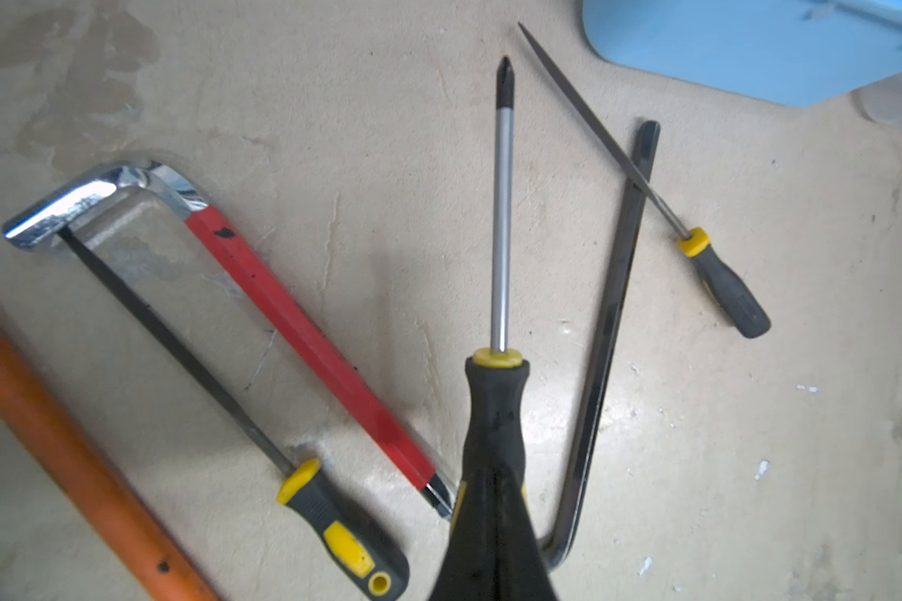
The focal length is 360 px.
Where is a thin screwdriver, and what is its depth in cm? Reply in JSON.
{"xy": [727, 289], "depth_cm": 16.7}
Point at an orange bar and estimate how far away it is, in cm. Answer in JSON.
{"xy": [69, 463], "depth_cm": 11.8}
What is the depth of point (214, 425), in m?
0.14
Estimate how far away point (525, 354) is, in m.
0.16
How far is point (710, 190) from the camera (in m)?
0.18
